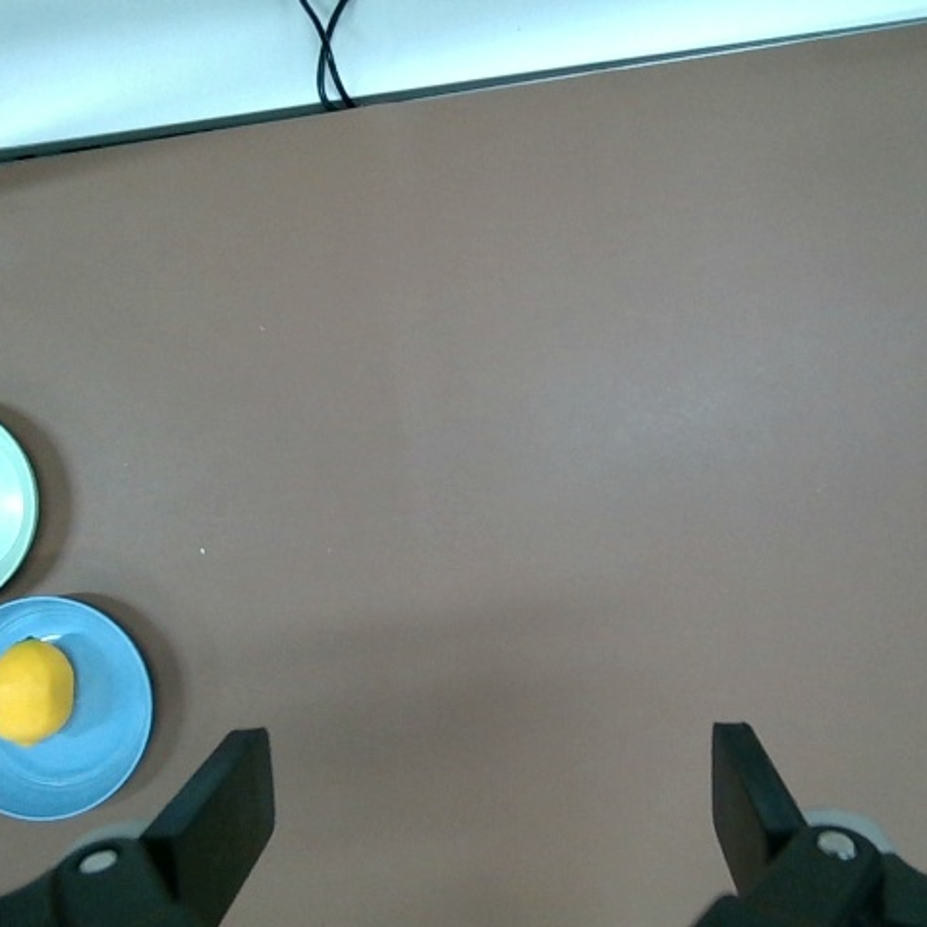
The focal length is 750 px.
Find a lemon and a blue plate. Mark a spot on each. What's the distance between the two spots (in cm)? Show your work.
Lemon: at (28, 696), depth: about 62.6 cm
Blue plate: at (55, 781), depth: about 67.3 cm
Difference across the image: about 9.2 cm
Depth difference = 67.3 - 62.6 = 4.7 cm
Distance = sqrt(difference across the image^2 + depth difference^2) = sqrt(9.2^2 + 4.7^2) = 10.3 cm
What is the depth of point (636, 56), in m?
0.680
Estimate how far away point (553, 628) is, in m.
0.668
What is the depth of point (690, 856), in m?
0.658
